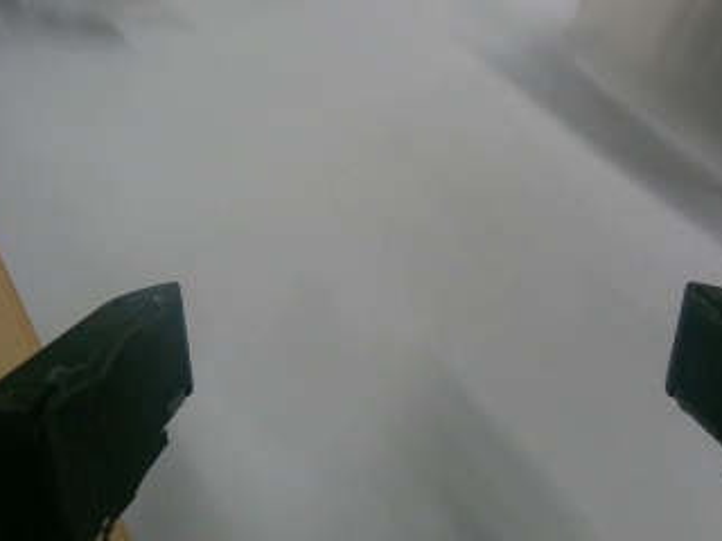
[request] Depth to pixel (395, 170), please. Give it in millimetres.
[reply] 202 millimetres
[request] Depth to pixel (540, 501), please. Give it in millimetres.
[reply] 135 millimetres
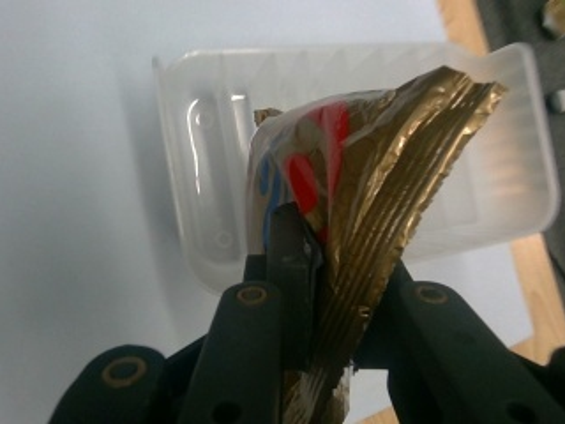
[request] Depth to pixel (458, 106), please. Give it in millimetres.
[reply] 70 millimetres
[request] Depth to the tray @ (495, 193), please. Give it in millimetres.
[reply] 276 millimetres
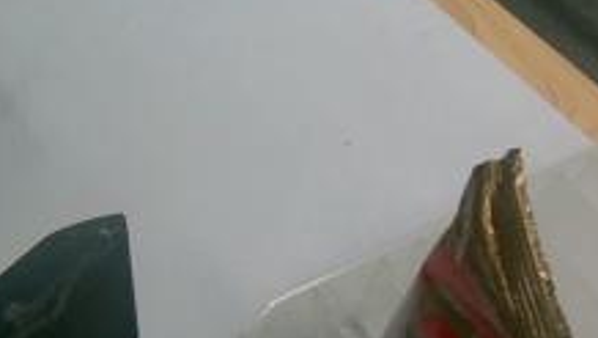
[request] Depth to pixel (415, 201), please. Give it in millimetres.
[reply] 340 millimetres
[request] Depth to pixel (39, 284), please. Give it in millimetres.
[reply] 72 millimetres
